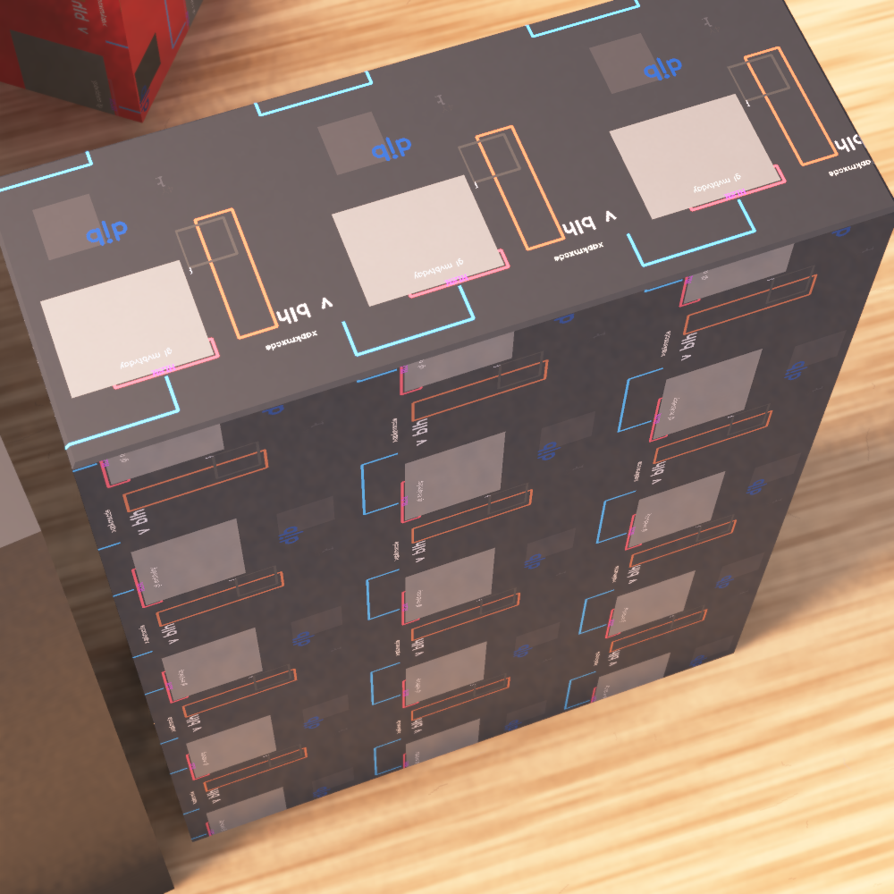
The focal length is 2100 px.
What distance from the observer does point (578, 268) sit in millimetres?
370

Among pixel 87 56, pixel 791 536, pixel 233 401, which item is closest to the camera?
pixel 233 401

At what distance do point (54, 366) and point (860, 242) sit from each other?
0.147m

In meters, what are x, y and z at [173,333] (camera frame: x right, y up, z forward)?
(-0.047, 0.020, 0.362)

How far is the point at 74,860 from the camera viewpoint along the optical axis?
0.487 meters

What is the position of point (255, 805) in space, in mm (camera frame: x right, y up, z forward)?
(-49, -92, 537)

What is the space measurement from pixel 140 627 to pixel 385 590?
5.6 cm

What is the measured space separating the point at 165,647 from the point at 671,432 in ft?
0.369

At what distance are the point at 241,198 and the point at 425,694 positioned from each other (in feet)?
0.569

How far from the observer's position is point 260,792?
53.0 centimetres

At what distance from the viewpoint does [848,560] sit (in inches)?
23.03

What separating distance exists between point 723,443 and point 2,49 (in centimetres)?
30.1

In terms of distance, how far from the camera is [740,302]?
1.268 ft

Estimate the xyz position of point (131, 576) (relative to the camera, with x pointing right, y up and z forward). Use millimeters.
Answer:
(-59, -24, 394)

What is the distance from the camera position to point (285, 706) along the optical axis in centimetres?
48.3

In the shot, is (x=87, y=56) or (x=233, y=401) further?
(x=87, y=56)

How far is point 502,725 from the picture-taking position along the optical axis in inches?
21.77

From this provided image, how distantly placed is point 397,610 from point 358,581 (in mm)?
24

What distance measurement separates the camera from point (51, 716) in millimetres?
410

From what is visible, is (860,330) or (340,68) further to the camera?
(340,68)

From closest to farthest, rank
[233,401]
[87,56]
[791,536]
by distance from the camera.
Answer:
[233,401], [791,536], [87,56]

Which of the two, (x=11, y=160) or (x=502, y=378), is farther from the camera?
(x=11, y=160)

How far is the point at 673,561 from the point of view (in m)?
0.492
